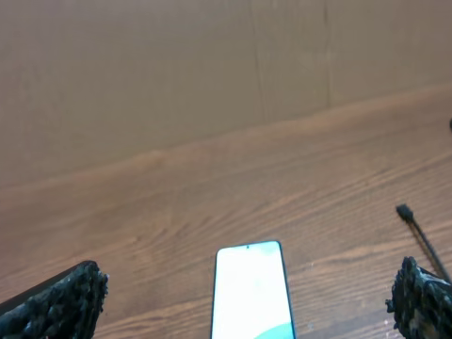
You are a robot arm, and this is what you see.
* **claw tip to the phone at pixel <251, 314> distance (mm):** 208
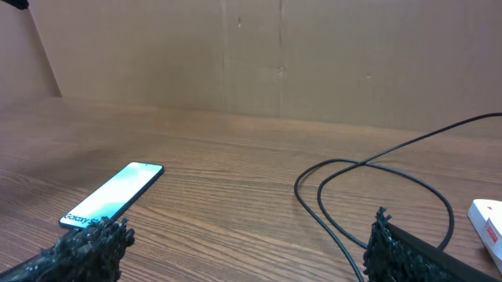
* **claw tip to the phone at pixel <107, 203> distance (mm):** 360
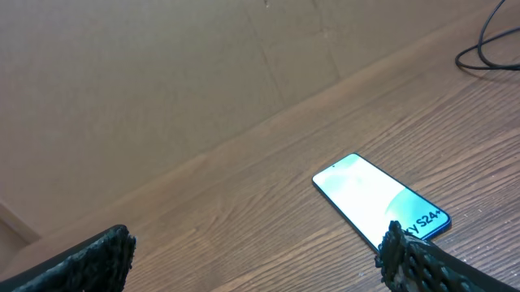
* **claw tip to the phone at pixel <372, 199> distance (mm):** 238
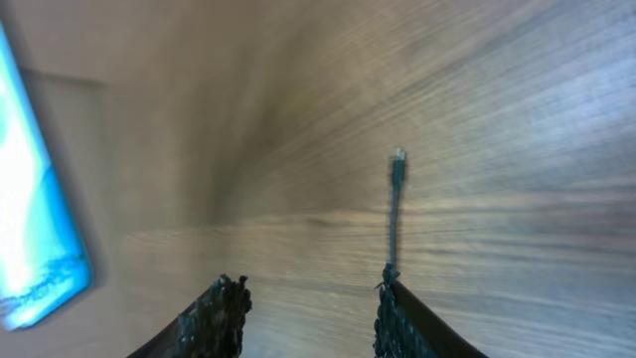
* **claw tip to the phone at pixel <45, 264> distance (mm):** 130
